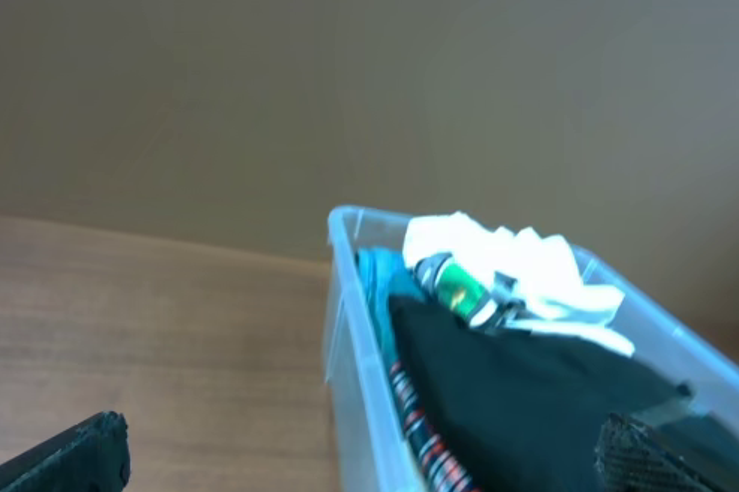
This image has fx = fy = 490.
Q: How far is the black cloth near x=519, y=389 from the end effector fingertips?
A. 0.203 metres
B. 0.124 metres
A: A
Q: What is the remaining forward travel for the fingers to reach the white garment near x=572, y=307?
A. 0.331 metres
B. 0.228 metres
A: B
Q: Which side of the fingers is the white garment near x=572, y=307 on, and how far over?
A. 0.147 metres to the right
B. 0.147 metres to the left
A: A
